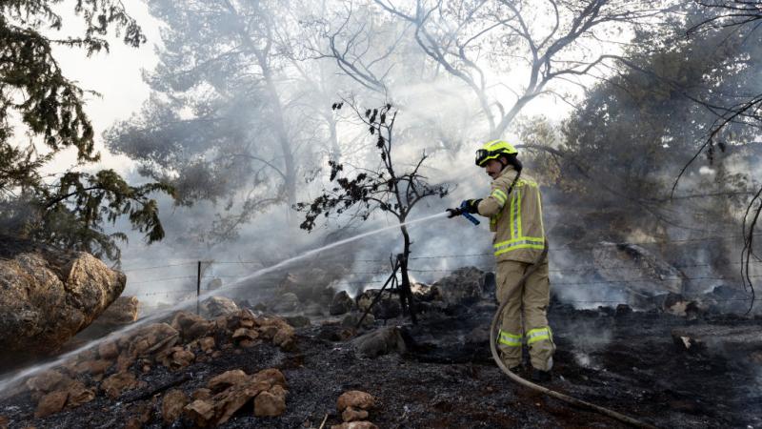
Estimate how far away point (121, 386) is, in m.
4.203
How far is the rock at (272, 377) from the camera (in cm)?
371.9
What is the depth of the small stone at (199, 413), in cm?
316.4
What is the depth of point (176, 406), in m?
3.371
